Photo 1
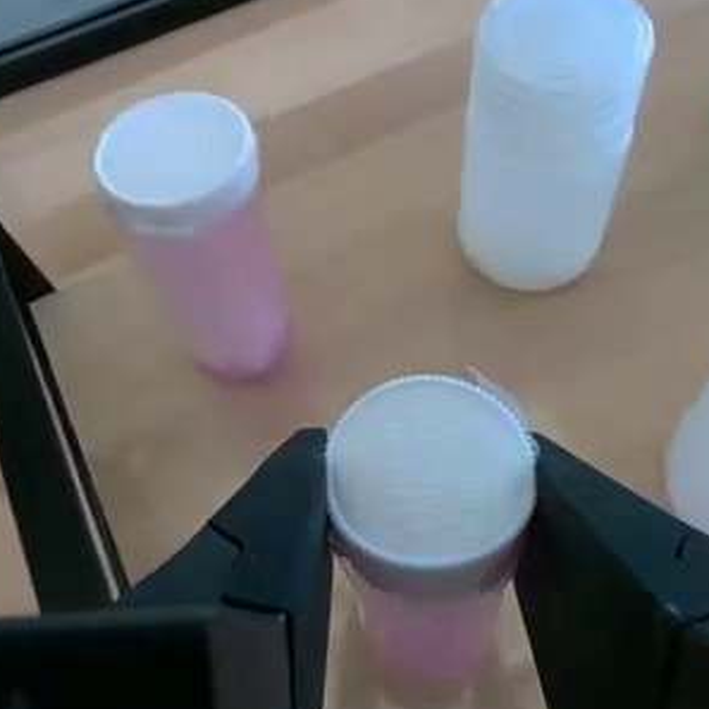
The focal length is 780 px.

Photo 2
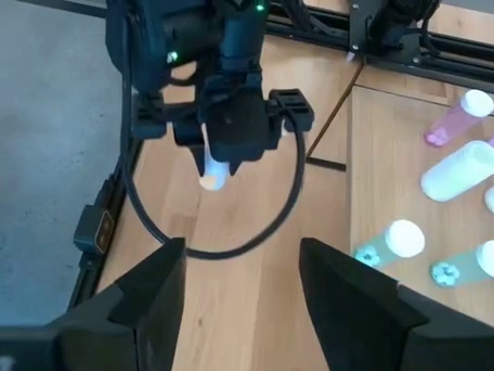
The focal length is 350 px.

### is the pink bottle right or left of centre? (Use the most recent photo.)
right

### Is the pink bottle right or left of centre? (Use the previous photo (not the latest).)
left

